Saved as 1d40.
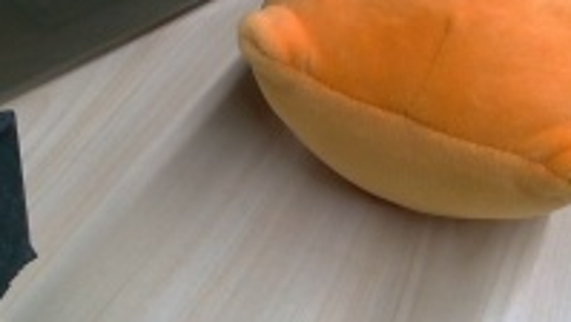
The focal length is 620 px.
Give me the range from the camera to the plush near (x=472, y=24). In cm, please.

15.9cm, roughly.

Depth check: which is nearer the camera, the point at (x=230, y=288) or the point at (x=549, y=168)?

The point at (x=549, y=168) is closest.

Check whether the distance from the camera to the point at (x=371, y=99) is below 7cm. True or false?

False.

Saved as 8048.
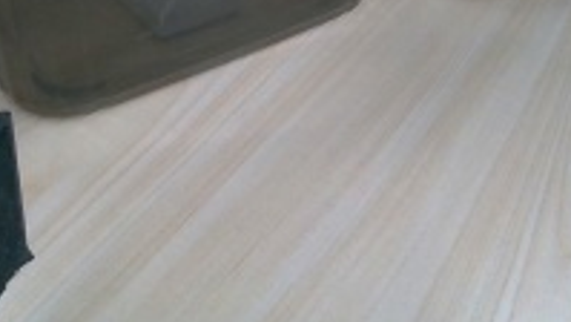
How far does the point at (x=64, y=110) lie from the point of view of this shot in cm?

Roughly 24.2cm from the viewpoint.

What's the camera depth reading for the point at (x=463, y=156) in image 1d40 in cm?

Somewhere near 16.6cm.

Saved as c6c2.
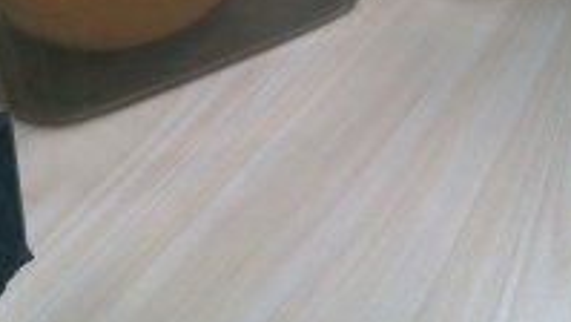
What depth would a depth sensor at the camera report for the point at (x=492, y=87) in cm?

Roughly 30.0cm from the viewpoint.

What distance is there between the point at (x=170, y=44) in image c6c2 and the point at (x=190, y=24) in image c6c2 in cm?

1.2cm or so.

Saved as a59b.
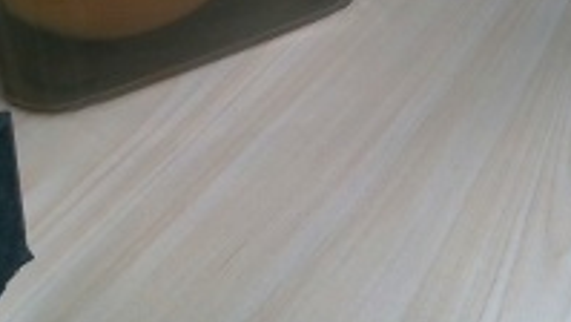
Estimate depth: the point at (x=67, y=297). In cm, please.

Around 19.6cm.

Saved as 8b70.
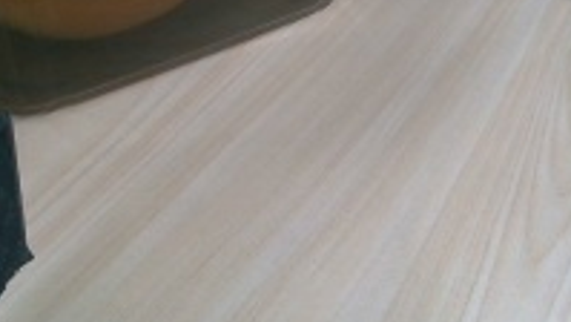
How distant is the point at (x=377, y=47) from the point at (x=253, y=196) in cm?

Looks like 11.6cm.

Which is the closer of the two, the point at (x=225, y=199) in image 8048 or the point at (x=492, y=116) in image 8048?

The point at (x=225, y=199) in image 8048 is nearer the lens.

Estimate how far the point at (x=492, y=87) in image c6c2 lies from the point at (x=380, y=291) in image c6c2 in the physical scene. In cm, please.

Approximately 13.2cm.

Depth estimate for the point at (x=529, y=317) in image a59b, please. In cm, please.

Maybe 21.9cm.

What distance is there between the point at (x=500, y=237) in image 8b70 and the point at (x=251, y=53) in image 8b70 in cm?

Straight line: 13.2cm.

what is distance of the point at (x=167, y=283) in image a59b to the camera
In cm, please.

Roughly 20.5cm from the viewpoint.

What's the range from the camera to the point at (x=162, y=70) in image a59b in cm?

Estimated at 26.2cm.

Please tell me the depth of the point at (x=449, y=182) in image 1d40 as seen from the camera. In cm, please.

The point at (x=449, y=182) in image 1d40 sits about 17.6cm away.

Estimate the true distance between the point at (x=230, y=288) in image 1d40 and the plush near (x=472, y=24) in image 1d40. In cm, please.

approx 10.7cm

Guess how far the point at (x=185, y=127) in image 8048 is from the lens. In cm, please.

25.3cm.

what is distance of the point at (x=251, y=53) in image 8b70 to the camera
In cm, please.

The depth is 28.6cm.

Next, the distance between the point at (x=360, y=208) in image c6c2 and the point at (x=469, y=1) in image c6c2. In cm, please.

Close to 17.2cm.

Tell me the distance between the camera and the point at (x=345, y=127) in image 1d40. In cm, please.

About 17.7cm from the camera.

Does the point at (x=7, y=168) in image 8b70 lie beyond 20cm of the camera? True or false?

False.

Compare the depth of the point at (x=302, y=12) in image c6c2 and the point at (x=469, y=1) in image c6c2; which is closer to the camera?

The point at (x=302, y=12) in image c6c2 is closer to the camera.

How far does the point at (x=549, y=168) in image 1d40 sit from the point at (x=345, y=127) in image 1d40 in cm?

I'd say 5.3cm.

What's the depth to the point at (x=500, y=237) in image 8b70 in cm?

It's about 23.9cm away.

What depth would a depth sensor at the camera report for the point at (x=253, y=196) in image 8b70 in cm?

Maybe 23.2cm.

